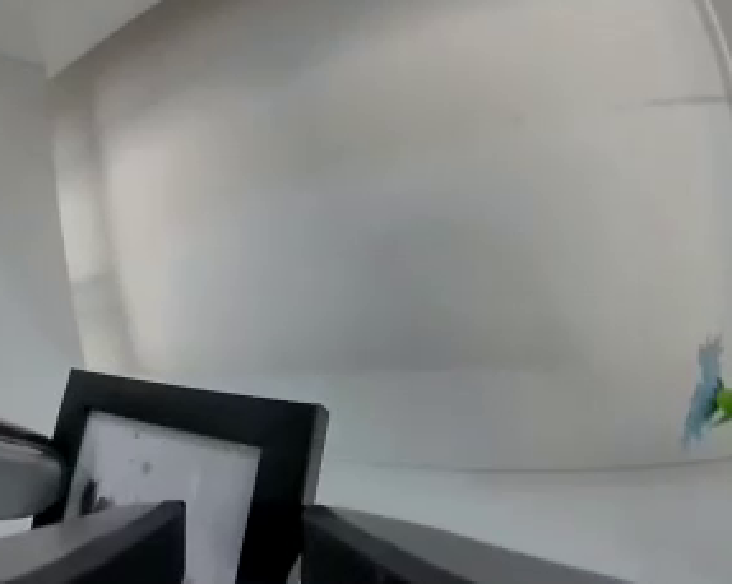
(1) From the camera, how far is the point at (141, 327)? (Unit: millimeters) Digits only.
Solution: 456
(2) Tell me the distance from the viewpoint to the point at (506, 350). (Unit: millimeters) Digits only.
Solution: 334
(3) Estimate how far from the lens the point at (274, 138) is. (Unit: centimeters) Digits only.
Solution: 37.9
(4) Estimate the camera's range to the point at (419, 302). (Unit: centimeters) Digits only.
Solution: 35.3
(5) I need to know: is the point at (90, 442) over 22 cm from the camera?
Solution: No.
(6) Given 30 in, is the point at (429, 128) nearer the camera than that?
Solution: Yes.
